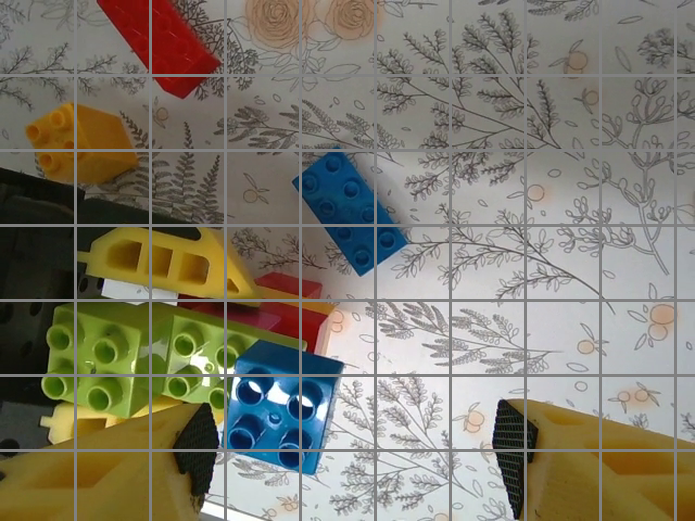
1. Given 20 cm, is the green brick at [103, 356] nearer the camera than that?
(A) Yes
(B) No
A
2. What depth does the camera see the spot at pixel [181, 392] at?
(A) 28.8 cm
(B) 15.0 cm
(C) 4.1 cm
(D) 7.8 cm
B
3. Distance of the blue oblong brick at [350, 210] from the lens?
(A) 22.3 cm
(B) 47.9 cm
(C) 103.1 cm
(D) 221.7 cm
A
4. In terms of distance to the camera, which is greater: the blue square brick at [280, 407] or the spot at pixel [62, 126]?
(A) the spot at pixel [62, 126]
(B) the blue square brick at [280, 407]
A
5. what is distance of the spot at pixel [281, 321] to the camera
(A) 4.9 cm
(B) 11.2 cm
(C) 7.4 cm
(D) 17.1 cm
D
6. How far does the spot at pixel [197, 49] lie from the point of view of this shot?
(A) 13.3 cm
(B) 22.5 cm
B
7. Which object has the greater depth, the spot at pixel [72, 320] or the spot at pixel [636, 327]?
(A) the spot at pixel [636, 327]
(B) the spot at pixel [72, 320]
A
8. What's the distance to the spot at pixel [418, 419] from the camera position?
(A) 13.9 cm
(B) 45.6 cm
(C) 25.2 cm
C
